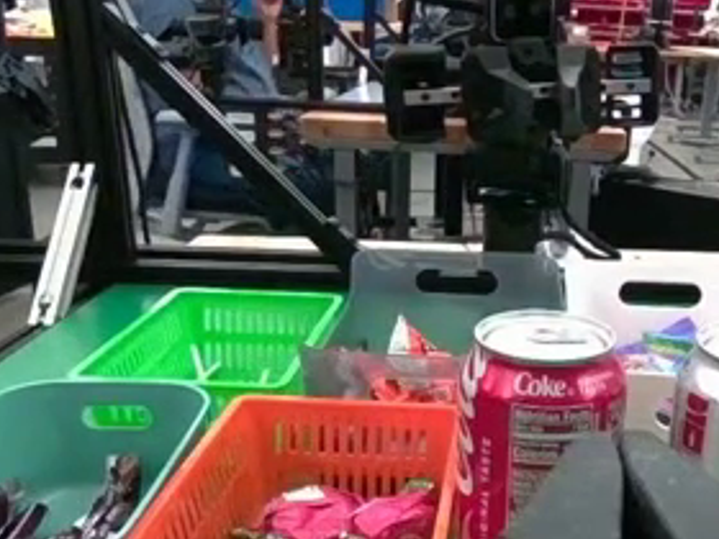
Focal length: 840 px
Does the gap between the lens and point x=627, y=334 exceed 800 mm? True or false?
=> false
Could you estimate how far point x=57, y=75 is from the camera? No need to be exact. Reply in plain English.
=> 786 mm.
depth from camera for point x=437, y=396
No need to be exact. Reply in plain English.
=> 449 mm or so.
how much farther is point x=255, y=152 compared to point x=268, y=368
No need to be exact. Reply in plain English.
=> It's 212 mm deeper.
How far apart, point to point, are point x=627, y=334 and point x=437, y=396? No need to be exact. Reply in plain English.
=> Estimated: 183 mm.
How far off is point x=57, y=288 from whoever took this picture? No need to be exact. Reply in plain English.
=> That's 723 mm.
